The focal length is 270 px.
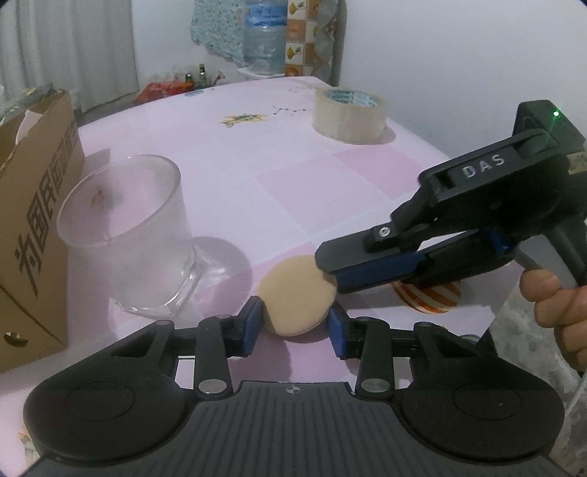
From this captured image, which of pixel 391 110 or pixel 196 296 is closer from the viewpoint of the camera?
pixel 196 296

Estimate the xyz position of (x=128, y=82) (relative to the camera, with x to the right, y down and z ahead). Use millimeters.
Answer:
(-1611, -1549, 1978)

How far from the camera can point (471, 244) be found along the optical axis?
0.478 feet

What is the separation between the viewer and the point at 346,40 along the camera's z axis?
2.776ft

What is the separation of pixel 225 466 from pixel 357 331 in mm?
79

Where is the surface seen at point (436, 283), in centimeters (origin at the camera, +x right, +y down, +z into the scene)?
(9.7, 2.8, 17.1)

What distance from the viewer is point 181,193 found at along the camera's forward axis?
0.133m

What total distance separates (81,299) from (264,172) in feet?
0.682

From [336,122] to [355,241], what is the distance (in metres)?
0.234

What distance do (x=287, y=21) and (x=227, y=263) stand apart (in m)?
1.030

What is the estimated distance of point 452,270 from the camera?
0.156 metres

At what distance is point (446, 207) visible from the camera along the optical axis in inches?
3.90

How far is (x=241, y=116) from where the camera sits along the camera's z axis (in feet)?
1.238

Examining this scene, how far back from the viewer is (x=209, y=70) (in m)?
1.940

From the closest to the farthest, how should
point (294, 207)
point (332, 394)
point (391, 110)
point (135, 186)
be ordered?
point (332, 394)
point (135, 186)
point (294, 207)
point (391, 110)

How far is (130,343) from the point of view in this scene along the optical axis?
0.250ft

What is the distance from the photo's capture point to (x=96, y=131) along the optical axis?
36.6 cm

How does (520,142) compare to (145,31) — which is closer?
(520,142)

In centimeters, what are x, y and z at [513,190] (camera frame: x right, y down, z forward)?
(9.3, -2.2, 8.9)

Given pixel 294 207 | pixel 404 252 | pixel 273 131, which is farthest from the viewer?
pixel 273 131

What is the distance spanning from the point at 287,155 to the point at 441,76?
2.241ft

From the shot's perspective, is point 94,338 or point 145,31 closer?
point 94,338

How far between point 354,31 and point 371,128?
0.803m
